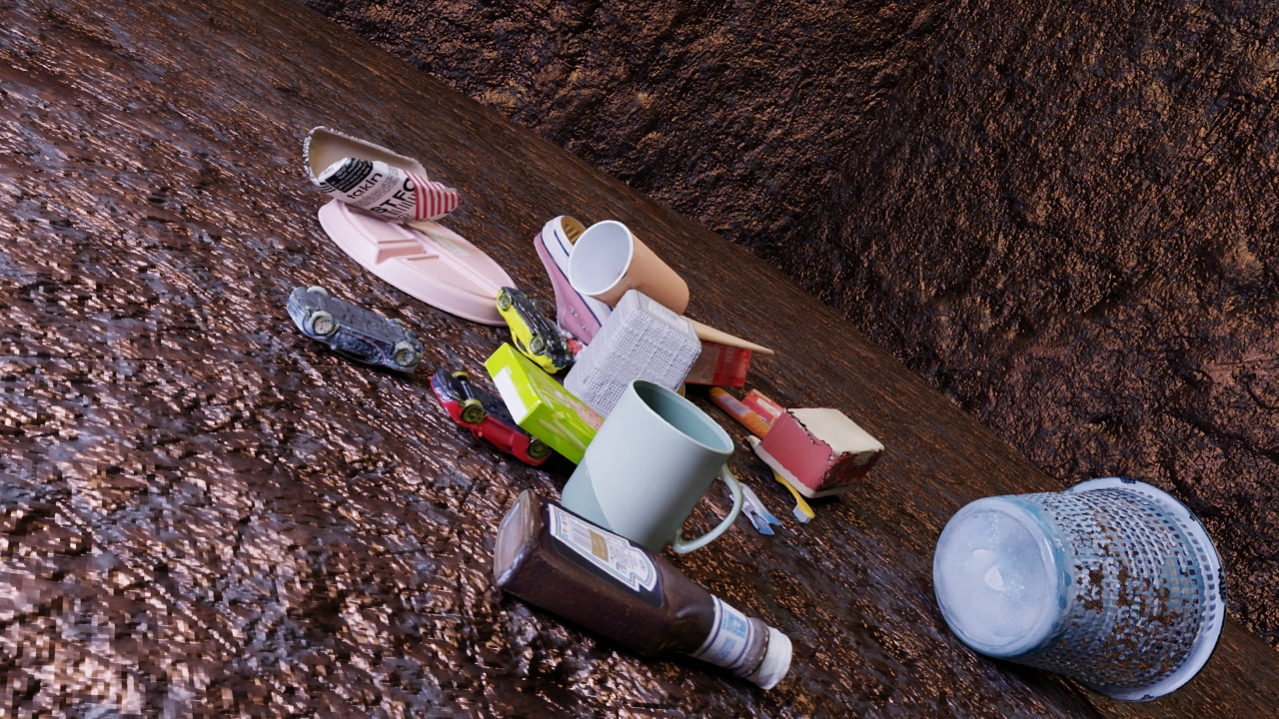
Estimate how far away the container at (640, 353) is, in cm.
86.2
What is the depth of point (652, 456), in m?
0.59
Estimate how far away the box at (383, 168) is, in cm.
93.0
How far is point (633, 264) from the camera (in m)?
0.89
